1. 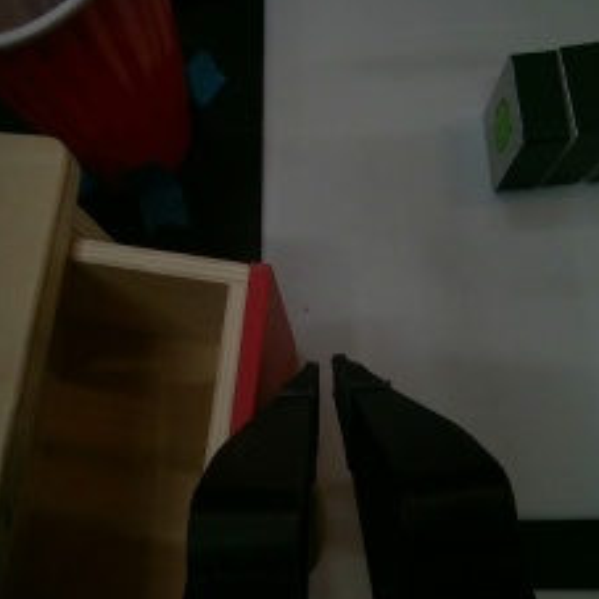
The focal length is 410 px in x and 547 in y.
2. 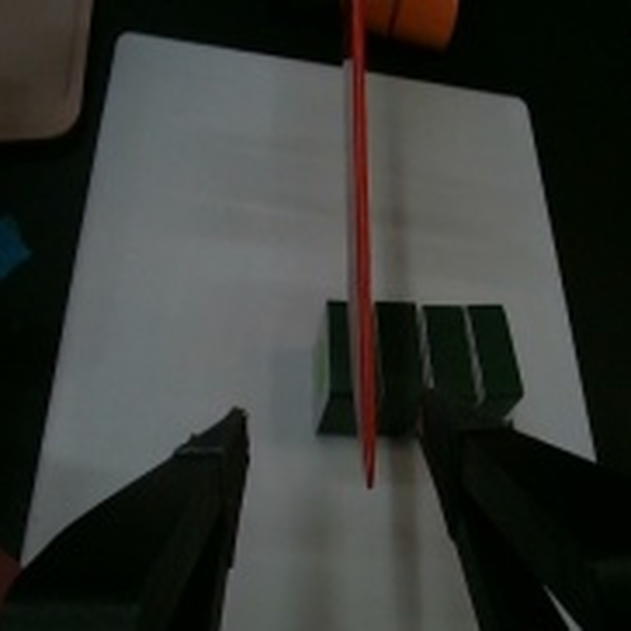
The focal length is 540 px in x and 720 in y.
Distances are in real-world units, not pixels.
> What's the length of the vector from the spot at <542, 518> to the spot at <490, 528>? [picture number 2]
Around 3.5 cm
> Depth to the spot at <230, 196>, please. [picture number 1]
Around 20.7 cm
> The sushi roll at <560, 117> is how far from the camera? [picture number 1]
Around 16.4 cm
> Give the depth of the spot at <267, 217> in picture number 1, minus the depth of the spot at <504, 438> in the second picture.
9.4 cm
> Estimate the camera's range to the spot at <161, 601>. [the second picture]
Around 7.7 cm
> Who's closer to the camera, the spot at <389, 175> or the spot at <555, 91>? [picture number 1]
The spot at <555, 91>
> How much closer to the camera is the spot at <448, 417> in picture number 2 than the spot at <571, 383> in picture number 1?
4.9 cm
